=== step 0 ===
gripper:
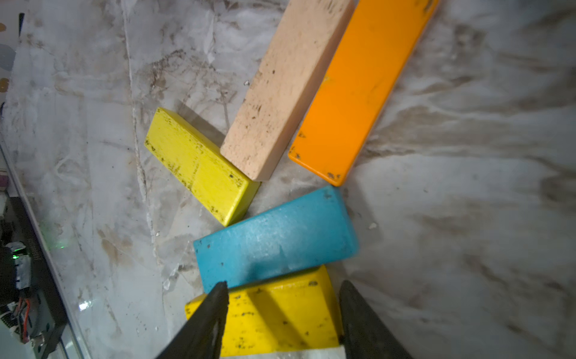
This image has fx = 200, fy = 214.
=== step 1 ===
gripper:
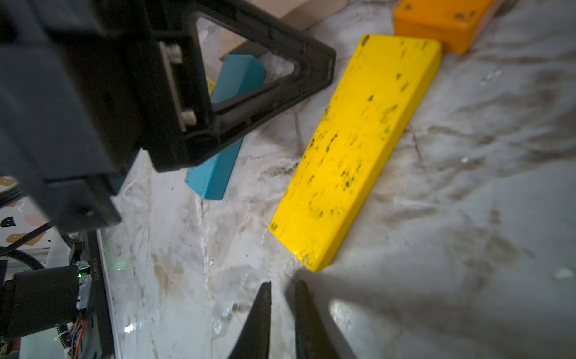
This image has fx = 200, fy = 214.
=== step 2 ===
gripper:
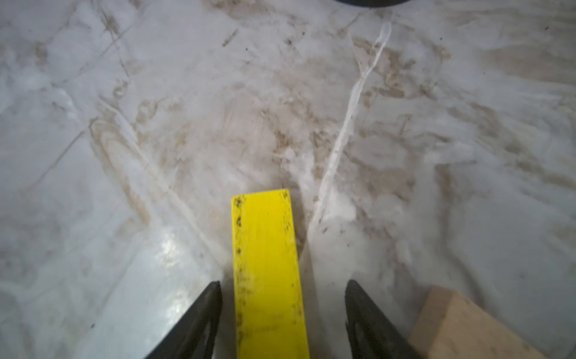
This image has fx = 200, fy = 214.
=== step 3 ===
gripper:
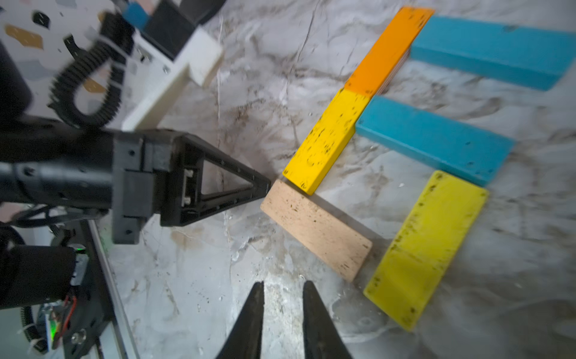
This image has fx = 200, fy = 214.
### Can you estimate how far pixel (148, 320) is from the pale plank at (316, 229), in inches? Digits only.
7.9

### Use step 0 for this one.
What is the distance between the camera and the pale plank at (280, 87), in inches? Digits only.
3.9

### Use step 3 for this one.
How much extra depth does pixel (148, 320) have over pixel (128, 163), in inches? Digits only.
3.7

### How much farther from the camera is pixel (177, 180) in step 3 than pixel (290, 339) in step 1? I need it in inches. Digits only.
1.9

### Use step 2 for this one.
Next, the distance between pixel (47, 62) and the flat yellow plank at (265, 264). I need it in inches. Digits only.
7.8

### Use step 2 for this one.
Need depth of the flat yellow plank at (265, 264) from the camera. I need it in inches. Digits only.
3.6

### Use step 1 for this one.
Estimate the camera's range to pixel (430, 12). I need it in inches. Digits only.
2.7

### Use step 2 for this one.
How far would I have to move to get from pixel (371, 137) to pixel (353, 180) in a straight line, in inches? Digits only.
1.1

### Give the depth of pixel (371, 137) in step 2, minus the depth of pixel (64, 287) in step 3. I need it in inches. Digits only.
-4.9

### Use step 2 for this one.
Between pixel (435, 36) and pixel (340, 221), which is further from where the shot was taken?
pixel (435, 36)

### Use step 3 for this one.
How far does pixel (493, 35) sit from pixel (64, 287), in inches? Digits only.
19.0

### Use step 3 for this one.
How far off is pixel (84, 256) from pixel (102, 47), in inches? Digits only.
10.6

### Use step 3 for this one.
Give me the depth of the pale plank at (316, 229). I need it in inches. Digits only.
5.9

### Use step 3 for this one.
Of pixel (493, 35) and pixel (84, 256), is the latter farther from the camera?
Yes.

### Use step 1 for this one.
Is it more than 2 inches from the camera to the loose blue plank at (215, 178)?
Yes.

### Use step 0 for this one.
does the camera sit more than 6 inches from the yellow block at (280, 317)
No.

